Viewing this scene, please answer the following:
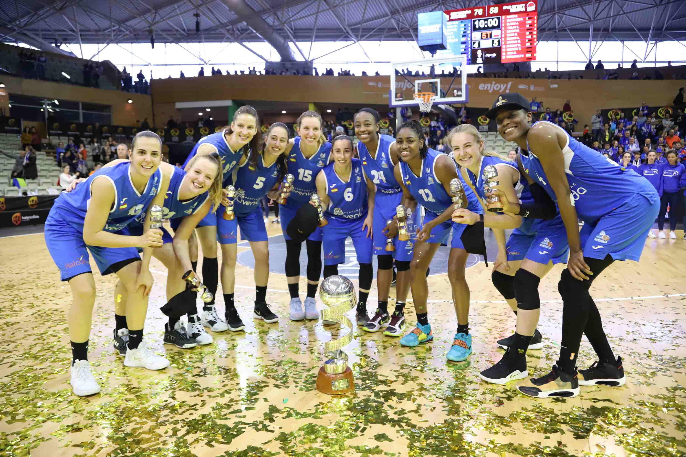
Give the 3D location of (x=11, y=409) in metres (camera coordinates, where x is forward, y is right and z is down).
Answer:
(2.78, -1.93, 1.05)

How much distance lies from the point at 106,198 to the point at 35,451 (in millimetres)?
1419

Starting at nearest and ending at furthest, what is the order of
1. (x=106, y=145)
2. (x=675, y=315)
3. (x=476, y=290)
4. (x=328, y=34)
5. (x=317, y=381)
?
1. (x=317, y=381)
2. (x=675, y=315)
3. (x=476, y=290)
4. (x=106, y=145)
5. (x=328, y=34)

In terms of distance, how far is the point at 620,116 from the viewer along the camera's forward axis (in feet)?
64.1

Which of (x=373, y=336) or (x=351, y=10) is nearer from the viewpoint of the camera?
(x=373, y=336)

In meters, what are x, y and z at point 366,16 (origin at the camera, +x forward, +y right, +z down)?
(26.67, 1.31, -11.82)

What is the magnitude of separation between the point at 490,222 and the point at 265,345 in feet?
6.56

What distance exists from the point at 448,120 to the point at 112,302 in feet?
59.3

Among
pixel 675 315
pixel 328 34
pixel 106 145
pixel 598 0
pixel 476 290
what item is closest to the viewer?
pixel 675 315

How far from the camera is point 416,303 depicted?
3.84 meters

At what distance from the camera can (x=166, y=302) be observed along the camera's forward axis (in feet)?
14.2

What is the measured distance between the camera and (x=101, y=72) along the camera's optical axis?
22.8 m

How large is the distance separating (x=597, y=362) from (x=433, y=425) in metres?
1.32

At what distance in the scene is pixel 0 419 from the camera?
8.71ft

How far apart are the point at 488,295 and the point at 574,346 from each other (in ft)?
8.36

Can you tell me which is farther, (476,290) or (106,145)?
(106,145)

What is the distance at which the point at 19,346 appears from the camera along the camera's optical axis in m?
3.82

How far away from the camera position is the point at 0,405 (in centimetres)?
282

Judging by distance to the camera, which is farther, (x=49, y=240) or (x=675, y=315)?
(x=675, y=315)

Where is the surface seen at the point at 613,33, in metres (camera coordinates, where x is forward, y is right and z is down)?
(27.75, 15.75, -11.32)

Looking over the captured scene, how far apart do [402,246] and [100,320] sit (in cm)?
294

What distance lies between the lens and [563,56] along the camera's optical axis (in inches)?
1119

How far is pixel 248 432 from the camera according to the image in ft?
8.10
